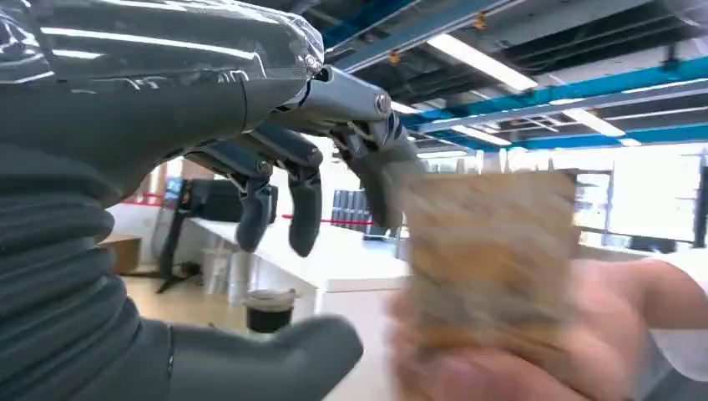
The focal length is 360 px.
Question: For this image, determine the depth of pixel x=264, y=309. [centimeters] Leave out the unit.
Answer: 63.8

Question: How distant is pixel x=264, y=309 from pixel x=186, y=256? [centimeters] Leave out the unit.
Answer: 89.9

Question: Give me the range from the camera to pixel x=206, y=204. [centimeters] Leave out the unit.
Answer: 94.8

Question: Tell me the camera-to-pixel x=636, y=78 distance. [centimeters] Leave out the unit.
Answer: 343.4

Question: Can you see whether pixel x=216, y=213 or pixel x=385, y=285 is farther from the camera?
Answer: pixel x=216, y=213

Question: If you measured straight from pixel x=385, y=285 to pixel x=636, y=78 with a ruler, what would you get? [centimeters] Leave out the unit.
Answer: 422.2

